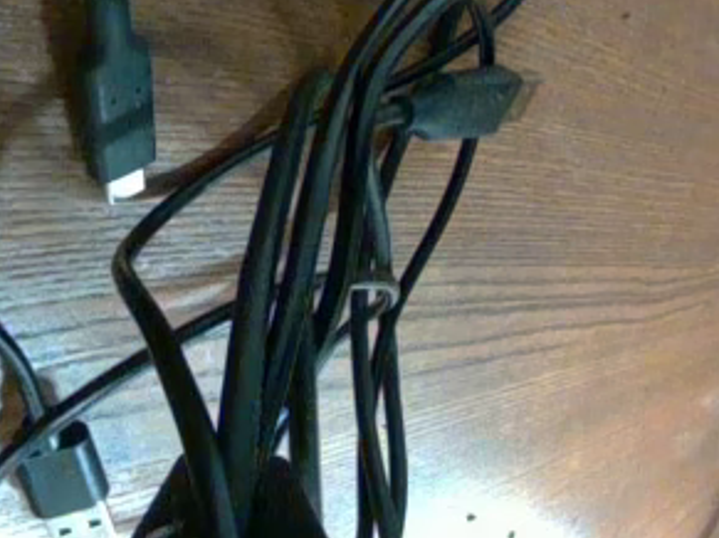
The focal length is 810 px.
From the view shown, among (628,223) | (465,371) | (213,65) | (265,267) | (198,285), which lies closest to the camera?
(265,267)

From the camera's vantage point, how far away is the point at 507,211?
251 millimetres

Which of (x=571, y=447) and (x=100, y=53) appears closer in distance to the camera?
(x=100, y=53)

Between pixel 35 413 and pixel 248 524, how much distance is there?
8.1 centimetres

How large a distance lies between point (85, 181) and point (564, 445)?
316mm

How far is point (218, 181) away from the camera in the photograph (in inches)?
6.10

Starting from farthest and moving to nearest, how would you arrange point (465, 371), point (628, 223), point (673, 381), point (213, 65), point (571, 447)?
point (673, 381)
point (571, 447)
point (628, 223)
point (465, 371)
point (213, 65)

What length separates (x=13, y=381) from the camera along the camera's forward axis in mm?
139

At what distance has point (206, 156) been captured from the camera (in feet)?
0.494

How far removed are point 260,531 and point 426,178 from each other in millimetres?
145

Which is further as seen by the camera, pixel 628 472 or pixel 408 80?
pixel 628 472

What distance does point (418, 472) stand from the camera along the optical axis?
0.288 meters

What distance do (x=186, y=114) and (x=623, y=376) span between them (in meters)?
0.327

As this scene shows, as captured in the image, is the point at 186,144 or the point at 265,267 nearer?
the point at 265,267

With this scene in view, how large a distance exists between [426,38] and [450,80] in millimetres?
19

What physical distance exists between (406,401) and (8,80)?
17.3 cm

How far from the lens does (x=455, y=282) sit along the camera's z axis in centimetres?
24.7

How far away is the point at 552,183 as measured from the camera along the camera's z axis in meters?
0.266

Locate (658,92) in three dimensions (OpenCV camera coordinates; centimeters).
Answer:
(10.4, -6.3, 29.6)

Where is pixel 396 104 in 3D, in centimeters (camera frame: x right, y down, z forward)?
(0.7, -3.5, 17.0)

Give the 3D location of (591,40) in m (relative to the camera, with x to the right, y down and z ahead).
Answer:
(0.068, -0.068, 0.244)

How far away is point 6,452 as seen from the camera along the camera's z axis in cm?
14.2

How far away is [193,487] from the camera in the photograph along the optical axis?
0.080m
